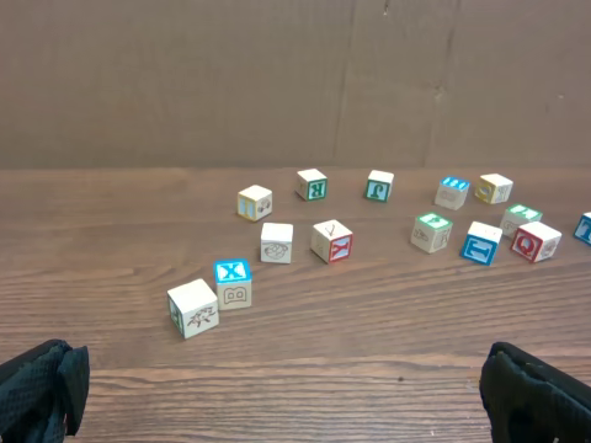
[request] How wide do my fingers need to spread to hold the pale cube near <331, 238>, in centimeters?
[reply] Roughly 4.1cm.
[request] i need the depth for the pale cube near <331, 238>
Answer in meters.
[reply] Roughly 0.397m.
